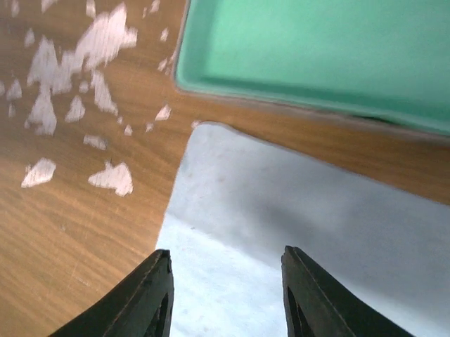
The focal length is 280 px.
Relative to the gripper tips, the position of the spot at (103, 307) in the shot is lower.
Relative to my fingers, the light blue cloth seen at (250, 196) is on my right.
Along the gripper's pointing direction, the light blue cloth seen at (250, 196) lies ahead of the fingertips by 0.04 metres.
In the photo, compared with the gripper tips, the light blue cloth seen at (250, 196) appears higher.
